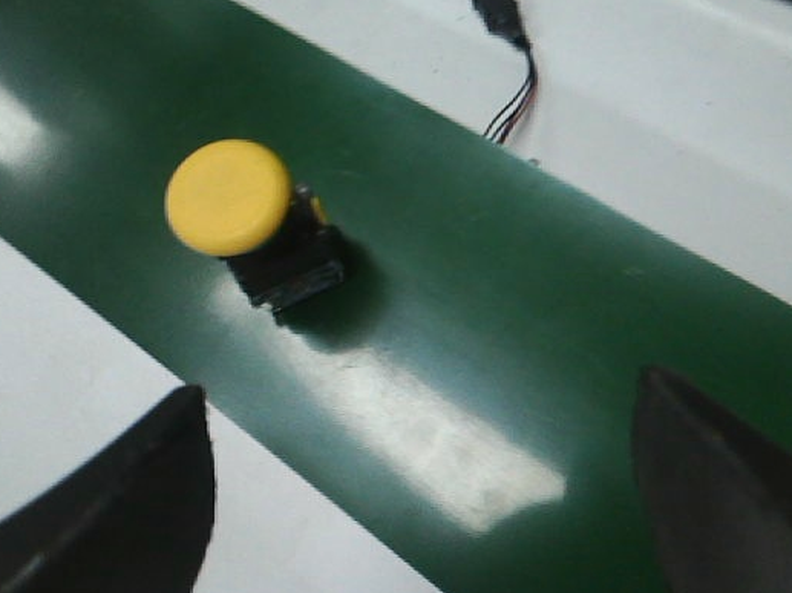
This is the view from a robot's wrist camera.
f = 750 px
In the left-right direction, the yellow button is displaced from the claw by 5.4 centimetres to the left.
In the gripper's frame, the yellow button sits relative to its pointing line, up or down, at 0.8 centimetres up.
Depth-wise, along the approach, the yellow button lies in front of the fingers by 9.6 centimetres.
